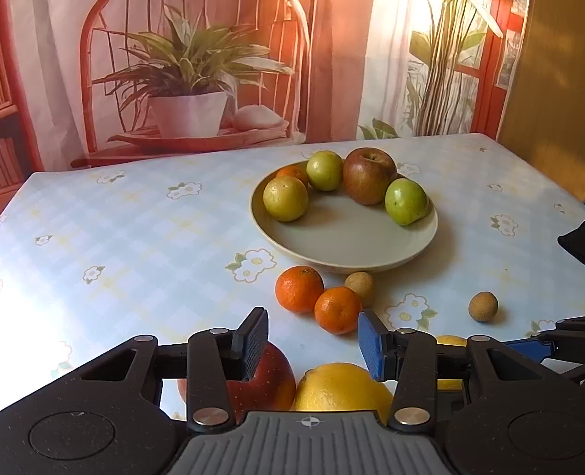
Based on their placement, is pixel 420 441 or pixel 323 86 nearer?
pixel 420 441

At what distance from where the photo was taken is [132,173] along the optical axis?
454 mm

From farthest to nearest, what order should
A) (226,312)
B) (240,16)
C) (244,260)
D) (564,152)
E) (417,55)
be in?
(564,152), (417,55), (240,16), (244,260), (226,312)

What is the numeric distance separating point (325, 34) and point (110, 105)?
1.314 ft

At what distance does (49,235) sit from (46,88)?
1.051 ft

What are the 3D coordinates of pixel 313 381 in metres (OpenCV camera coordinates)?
(0.011, 0.081, 0.181)

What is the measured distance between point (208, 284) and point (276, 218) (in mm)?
101

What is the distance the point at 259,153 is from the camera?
504mm

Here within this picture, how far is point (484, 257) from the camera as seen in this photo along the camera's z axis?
0.325 meters

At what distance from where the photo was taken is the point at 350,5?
1.609 ft

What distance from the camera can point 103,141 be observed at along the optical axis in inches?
22.11

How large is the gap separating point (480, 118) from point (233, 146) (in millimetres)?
564

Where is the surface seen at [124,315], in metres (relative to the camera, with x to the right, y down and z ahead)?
(-0.146, 0.067, 0.265)

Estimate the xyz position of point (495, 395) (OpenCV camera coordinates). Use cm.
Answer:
(4.4, 3.5, 5.9)

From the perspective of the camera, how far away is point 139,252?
0.327 meters

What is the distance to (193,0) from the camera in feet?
1.427

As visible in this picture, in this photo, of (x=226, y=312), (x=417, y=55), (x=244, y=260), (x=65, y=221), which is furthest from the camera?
(x=417, y=55)

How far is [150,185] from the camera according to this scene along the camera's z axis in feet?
1.401

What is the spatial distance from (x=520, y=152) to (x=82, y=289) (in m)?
0.938

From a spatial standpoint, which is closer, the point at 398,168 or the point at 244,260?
the point at 244,260

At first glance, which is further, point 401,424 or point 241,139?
point 241,139

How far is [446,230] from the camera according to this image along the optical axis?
36.2 cm

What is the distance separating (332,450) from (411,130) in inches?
28.99
